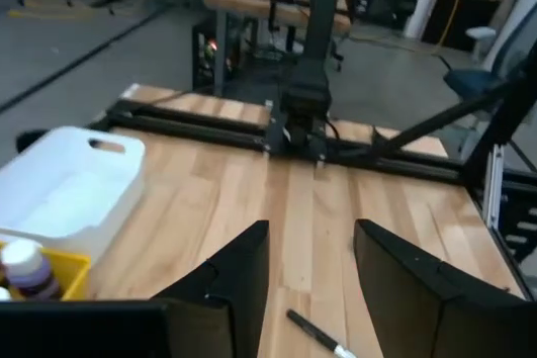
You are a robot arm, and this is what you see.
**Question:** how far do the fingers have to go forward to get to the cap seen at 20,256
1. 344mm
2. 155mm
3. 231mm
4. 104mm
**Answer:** 2.

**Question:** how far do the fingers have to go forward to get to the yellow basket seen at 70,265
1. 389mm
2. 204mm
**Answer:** 2.

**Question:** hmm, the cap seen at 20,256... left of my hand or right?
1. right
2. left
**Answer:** 2.

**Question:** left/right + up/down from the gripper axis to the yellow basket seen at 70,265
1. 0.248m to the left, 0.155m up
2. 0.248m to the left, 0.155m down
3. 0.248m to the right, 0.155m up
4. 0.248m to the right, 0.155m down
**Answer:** 2.

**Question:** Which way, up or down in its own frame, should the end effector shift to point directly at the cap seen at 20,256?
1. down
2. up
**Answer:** 1.

